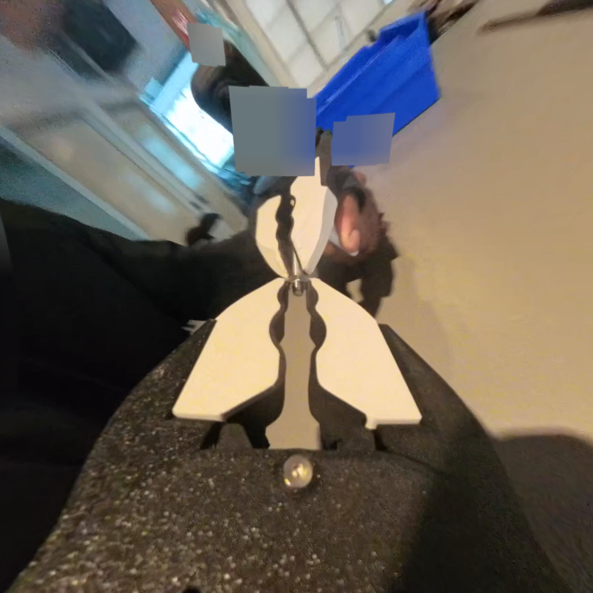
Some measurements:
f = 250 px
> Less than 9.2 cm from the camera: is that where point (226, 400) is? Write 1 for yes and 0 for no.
1
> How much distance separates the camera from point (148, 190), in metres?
2.769 m
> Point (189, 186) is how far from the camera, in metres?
3.315 m
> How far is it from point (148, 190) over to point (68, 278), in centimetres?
308.4 cm
